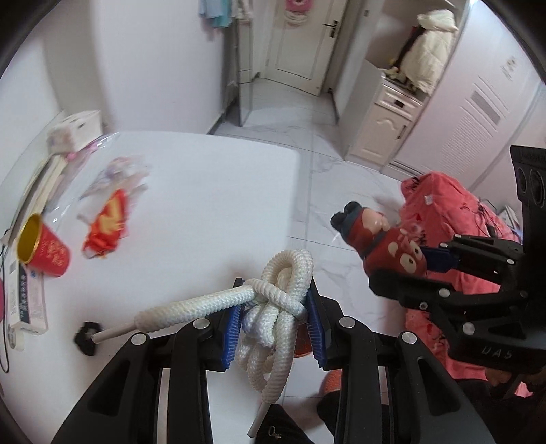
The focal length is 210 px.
### Depth reading at pixel 346,146? Tell me briefly.
Close to 1.50 meters.

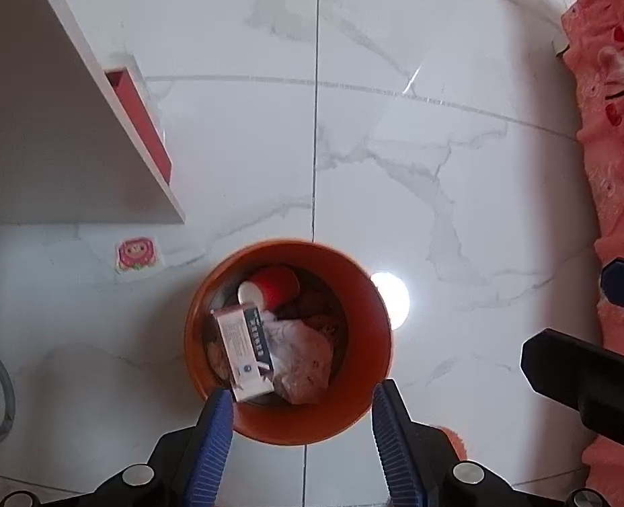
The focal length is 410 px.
### Depth reading at pixel 249,56? Tell me briefly.
Close to 0.75 meters.

